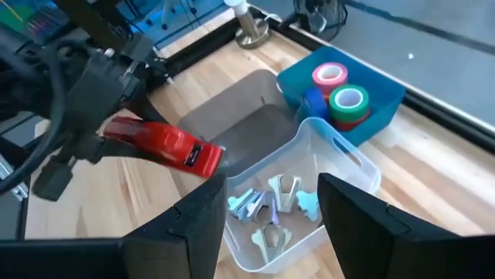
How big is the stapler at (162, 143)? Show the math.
True size ≈ 14.2 cm
Opposite edges: (108, 123), (219, 164)
Size in the image = √((219 - 108)² + (164 - 123)²) = 118 px
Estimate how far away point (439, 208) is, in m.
0.321
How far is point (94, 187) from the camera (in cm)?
52.4
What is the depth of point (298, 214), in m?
0.369
